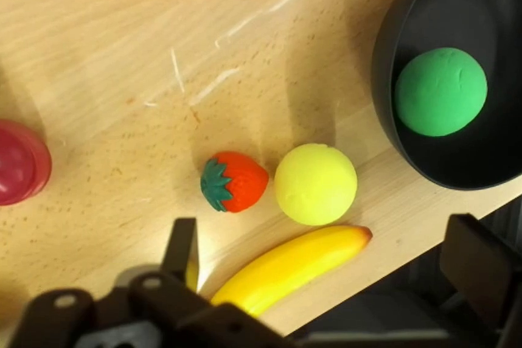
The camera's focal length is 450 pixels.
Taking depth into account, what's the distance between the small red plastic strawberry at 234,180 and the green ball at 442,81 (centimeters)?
15 centimeters.
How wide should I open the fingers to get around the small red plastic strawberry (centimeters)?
4 centimeters.
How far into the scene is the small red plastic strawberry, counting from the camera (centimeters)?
30 centimeters.
